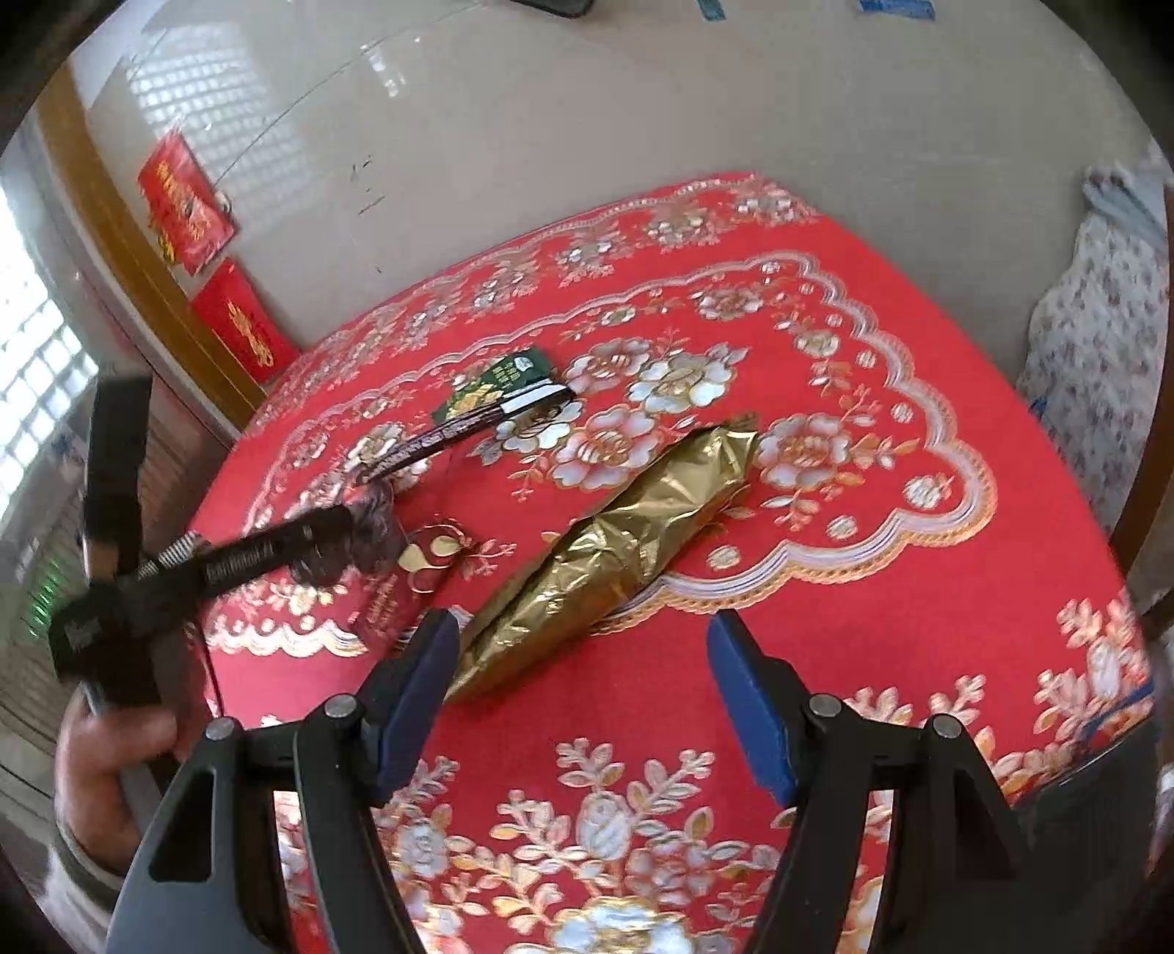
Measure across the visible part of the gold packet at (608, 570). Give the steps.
Physical span ≈ 3.8 cm
Opposite edges: (572, 526), (632, 599)
Span in the image = √((632 − 572)² + (599 − 526)²) = 94 px
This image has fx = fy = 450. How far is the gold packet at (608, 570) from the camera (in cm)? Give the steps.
Depth = focal length × physical span / span in the image = 450 × 3.8 / 94 = 18.2 cm
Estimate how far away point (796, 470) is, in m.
0.187
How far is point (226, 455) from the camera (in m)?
0.714
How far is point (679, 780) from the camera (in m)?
0.129
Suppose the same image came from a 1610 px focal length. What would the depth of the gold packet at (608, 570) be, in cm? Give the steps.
Depth = focal length × physical span / span in the image = 1610 × 3.8 / 94 = 65.1 cm
